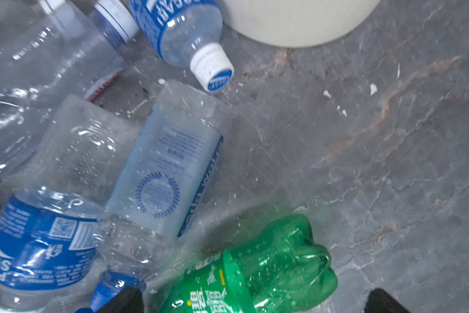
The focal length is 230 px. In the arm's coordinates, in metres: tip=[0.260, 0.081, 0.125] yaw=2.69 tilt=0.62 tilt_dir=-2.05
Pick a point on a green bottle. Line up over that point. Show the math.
Green bottle: at (270, 278)
Where the gripper would land: (249, 261)
Error right in the picture ≈ 0.013 m
Error up in the picture ≈ -0.009 m
Picture right, in the arm's axes = (cos(yaw), sin(yaw)) = (cos(2.69), sin(2.69)) = (-0.900, 0.436)
Picture up, in the arm's axes = (-sin(yaw), cos(yaw)) = (-0.436, -0.900)
Move = error right × picture right + error up × picture up = 0.013 × (-0.900, 0.436) + (-0.009) × (-0.436, -0.900) = (-0.008, 0.014) m
Target = tip + move = (0.260, 0.081) + (-0.008, 0.014) = (0.252, 0.095) m
Distance to move = √((-0.008)² + 0.014²) = 0.016 m
Lined up before moving (within 0.02 m)? 0.016 < 0.02, so yes
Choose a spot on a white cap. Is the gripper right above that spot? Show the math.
White cap: at (212, 67)
Where the gripper would land: (249, 261)
Error right in the picture ≈ -0.029 m
Error up in the picture ≈ 0.134 m
Picture right, in the arm's axes = (cos(yaw), sin(yaw)) = (cos(2.69), sin(2.69)) = (-0.900, 0.436)
Picture up, in the arm's axes = (-sin(yaw), cos(yaw)) = (-0.436, -0.900)
Move = error right × picture right + error up × picture up = -0.029 × (-0.900, 0.436) + 0.134 × (-0.436, -0.900) = (-0.032, -0.133) m
Target = tip + move = (0.260, 0.081) + (-0.032, -0.133) = (0.228, -0.052) m
Distance to move = √((-0.032)² + (-0.133)²) = 0.137 m
Lined up (within 0.02 m)? 0.137 ≥ 0.02, so no
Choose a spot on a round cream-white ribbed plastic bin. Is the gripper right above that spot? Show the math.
Round cream-white ribbed plastic bin: at (295, 2)
Where the gripper would land: (249, 261)
Error right in the picture ≈ 0.034 m
Error up in the picture ≈ 0.177 m
Picture right, in the arm's axes = (cos(yaw), sin(yaw)) = (cos(2.69), sin(2.69)) = (-0.900, 0.436)
Picture up, in the arm's axes = (-sin(yaw), cos(yaw)) = (-0.436, -0.900)
Move = error right × picture right + error up × picture up = 0.034 × (-0.900, 0.436) + 0.177 × (-0.436, -0.900) = (-0.108, -0.144) m
Target = tip + move = (0.260, 0.081) + (-0.108, -0.144) = (0.152, -0.063) m
Distance to move = √((-0.108)² + (-0.144)²) = 0.180 m
Lined up (within 0.02 m)? 0.180 ≥ 0.02, so no
